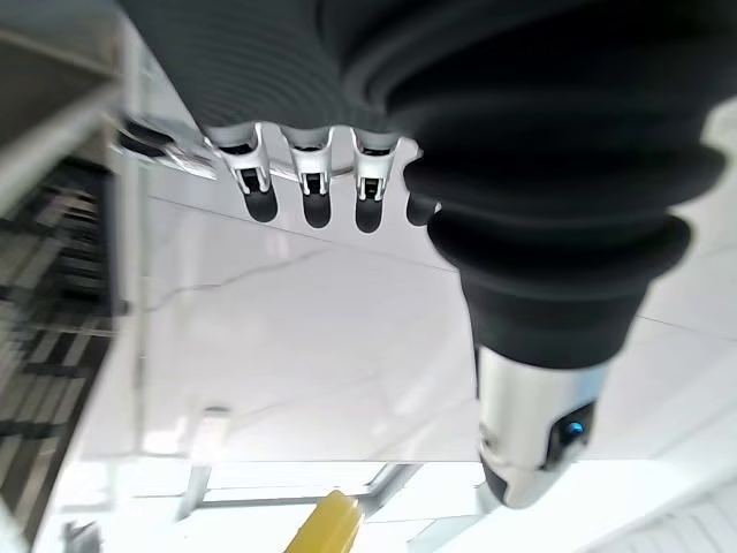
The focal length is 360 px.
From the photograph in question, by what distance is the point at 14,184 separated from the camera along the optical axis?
21.0cm

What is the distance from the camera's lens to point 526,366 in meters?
0.072

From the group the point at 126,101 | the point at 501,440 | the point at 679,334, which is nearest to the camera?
the point at 501,440

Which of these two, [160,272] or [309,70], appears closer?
[309,70]

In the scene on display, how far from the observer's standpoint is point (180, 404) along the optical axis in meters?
0.878

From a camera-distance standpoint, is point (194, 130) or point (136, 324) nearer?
point (194, 130)

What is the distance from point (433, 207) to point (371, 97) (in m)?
0.073

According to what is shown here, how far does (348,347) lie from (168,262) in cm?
41.5

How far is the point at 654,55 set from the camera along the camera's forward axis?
0.125ft

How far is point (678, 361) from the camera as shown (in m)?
1.176

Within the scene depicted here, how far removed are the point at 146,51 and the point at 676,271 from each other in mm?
1154

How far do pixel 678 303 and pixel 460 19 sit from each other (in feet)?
4.081

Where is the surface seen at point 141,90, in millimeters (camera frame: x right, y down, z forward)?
(-278, -247, 421)

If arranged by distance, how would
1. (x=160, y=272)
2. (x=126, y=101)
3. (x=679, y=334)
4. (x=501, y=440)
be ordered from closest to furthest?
1. (x=501, y=440)
2. (x=126, y=101)
3. (x=160, y=272)
4. (x=679, y=334)

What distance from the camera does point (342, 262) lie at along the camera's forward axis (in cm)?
68.6

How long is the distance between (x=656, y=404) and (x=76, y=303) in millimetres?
1781

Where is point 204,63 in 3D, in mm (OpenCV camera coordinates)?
(-33, -45, 68)

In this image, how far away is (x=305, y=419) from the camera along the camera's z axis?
3.351 feet

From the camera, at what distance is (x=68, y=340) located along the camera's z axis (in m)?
0.438

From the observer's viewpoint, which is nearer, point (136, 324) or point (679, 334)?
point (136, 324)

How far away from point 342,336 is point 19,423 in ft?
1.809

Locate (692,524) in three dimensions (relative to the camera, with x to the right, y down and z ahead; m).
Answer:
(1.403, 1.002, 1.524)

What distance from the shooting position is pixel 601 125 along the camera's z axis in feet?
0.144
